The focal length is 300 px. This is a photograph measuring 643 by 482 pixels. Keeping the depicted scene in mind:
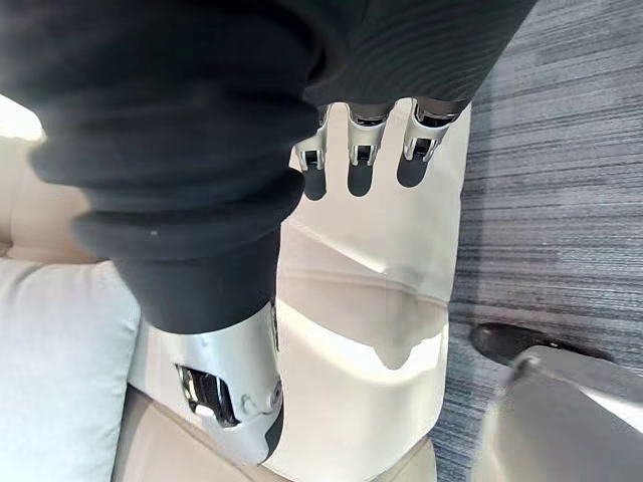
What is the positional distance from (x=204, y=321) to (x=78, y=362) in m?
0.441

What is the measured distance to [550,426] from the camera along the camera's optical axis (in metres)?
0.196

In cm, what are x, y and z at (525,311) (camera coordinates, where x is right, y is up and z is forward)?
(36.6, -10.1, 52.3)

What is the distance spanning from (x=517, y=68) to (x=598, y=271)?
415mm

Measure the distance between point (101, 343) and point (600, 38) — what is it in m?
0.955

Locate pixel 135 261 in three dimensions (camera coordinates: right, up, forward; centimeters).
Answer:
(-3.5, -0.2, 6.0)

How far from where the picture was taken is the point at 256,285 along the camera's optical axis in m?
0.075

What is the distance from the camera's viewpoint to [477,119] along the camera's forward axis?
0.619m

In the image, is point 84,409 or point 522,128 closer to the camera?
point 84,409

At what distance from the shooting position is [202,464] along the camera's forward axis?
0.321 metres

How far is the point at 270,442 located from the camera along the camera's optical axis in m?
0.093

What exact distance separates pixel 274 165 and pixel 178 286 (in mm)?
33

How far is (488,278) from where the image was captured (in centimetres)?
56.1

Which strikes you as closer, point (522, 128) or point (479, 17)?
point (479, 17)

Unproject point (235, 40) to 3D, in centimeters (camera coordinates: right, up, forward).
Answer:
(-1.1, 3.1, 4.5)

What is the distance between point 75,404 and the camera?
1.260 feet

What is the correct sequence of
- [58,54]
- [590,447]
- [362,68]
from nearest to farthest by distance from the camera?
[58,54]
[362,68]
[590,447]

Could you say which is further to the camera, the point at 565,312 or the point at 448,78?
the point at 565,312

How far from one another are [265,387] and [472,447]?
60.0 cm

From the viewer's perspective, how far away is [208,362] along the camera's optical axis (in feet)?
0.248

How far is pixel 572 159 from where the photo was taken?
524 mm

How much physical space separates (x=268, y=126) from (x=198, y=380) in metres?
0.064

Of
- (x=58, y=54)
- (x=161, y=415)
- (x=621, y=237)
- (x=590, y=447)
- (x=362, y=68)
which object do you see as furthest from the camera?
(x=621, y=237)
